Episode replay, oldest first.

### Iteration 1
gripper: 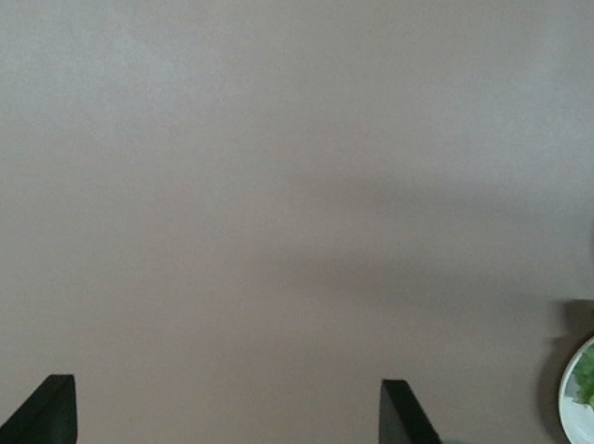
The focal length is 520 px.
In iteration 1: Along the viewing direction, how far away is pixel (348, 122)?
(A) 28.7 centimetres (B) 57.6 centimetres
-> (B)

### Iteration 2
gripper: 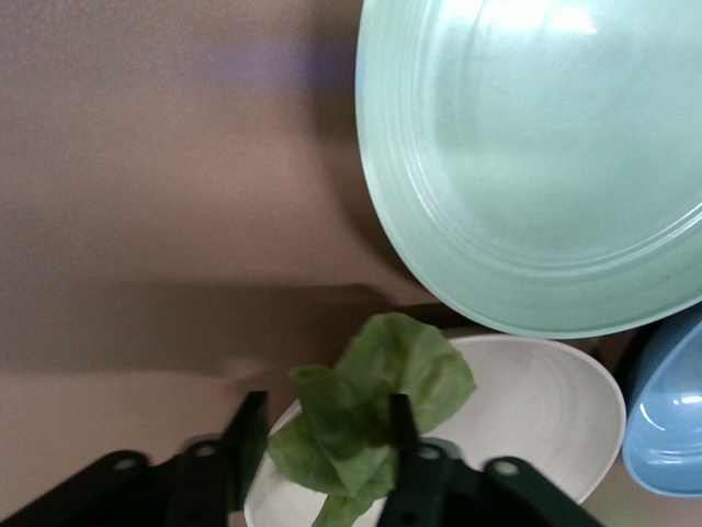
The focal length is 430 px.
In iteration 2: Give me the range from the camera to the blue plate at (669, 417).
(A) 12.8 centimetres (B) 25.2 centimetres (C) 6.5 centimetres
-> (B)
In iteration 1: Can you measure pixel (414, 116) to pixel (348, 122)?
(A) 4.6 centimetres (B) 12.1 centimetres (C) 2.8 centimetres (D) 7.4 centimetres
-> (D)

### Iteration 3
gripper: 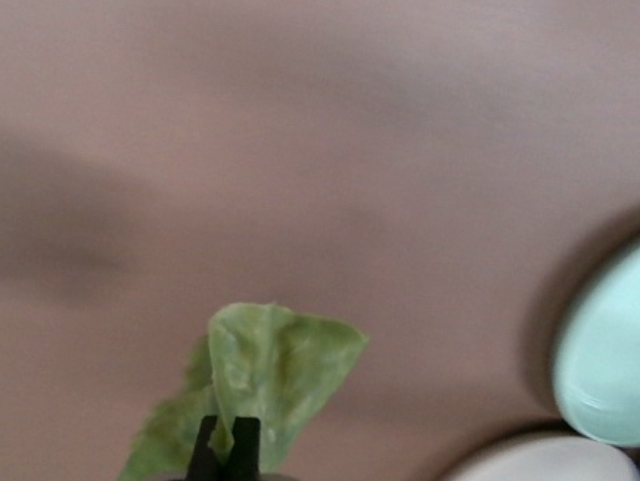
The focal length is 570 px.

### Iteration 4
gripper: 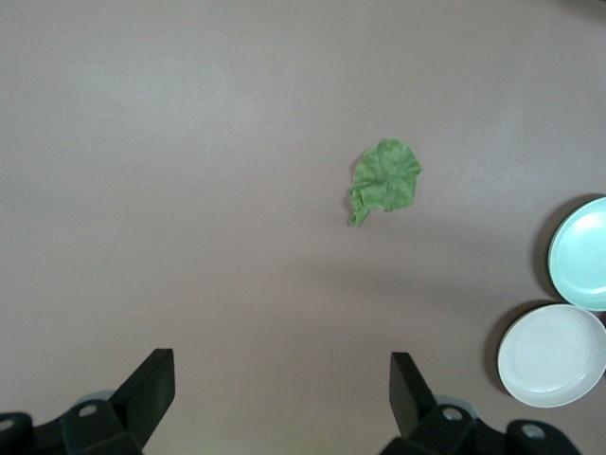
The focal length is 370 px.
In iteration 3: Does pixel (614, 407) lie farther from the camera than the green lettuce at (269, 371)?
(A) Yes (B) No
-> (A)
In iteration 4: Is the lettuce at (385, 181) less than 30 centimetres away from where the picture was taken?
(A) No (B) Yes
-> (A)
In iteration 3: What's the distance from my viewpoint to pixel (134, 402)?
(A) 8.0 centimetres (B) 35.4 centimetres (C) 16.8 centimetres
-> (B)
